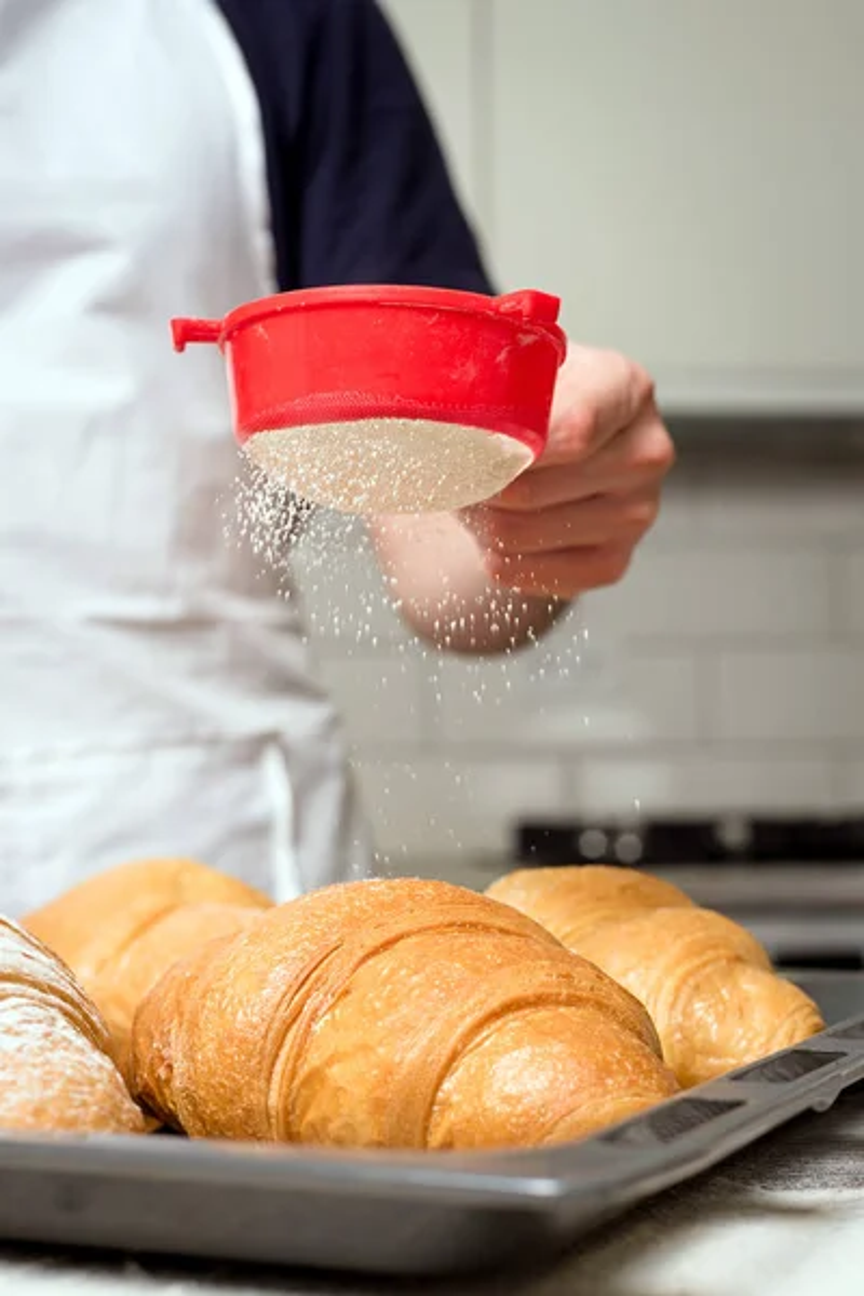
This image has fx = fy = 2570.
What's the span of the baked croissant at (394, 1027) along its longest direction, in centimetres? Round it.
About 14 cm, I think.
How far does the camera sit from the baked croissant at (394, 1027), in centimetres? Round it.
Close to 67 cm.
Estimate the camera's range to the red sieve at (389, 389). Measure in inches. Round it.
Looks like 29 in.
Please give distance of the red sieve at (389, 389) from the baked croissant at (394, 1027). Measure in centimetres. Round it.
That's roughly 18 cm.
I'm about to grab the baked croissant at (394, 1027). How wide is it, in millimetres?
Probably around 70 mm.
